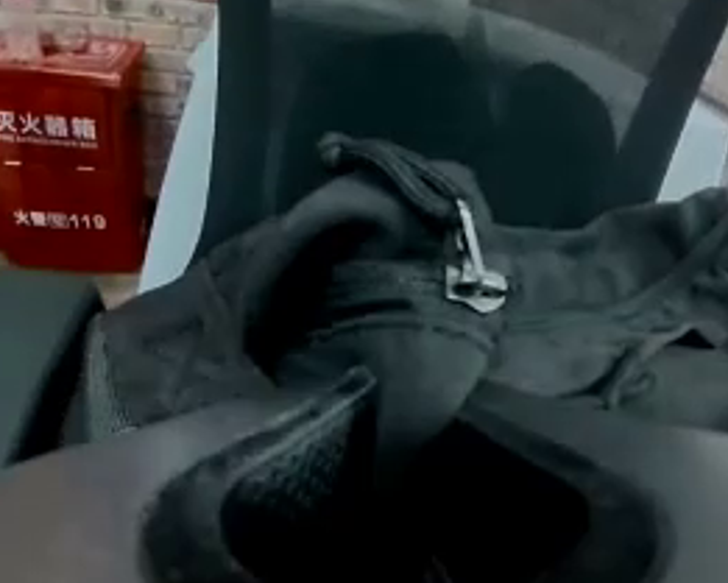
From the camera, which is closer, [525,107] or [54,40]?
[525,107]

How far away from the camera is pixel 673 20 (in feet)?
0.93

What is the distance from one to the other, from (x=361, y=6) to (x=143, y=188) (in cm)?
91.3

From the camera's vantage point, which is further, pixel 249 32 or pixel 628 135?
pixel 628 135

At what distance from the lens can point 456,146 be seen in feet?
1.06

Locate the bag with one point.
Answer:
(603, 269)

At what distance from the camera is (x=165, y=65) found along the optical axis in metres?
0.80

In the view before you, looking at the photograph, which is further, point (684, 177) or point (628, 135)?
point (684, 177)

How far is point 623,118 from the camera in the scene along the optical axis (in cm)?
33.1

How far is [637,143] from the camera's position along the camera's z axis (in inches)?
13.57

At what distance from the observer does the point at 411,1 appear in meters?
0.26

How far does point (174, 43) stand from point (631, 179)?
35.75 inches

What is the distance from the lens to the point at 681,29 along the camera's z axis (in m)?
0.29

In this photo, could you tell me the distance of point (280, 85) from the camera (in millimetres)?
281

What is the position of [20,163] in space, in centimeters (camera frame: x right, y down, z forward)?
(-71.3, -22.0, 70.3)

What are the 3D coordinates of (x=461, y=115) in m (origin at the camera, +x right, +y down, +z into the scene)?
(0.080, -0.140, 0.311)

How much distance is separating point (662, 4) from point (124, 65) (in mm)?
858

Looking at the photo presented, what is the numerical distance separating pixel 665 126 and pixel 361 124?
0.31 m

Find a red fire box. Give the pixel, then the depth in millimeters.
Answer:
[54,143], 690 millimeters
